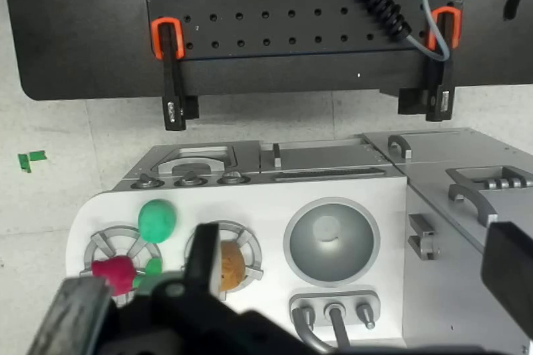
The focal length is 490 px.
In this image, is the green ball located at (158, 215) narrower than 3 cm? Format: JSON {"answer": false}
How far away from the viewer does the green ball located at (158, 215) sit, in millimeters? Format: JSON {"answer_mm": 764}
